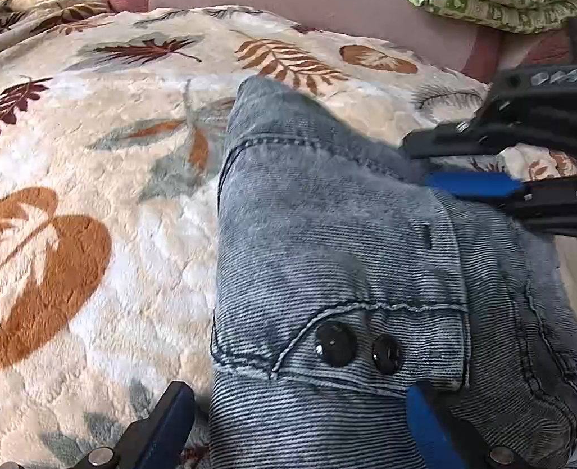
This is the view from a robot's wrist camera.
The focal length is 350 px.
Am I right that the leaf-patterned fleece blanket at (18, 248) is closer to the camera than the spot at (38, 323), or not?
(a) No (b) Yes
a
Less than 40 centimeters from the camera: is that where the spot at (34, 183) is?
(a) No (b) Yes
b
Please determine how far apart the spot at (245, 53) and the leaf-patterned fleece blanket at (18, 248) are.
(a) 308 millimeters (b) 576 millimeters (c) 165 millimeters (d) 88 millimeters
a
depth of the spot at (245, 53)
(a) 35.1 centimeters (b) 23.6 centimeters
a
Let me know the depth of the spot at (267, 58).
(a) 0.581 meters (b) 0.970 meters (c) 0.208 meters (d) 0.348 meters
d
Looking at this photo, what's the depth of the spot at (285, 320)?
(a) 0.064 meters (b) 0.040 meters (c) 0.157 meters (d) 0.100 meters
d
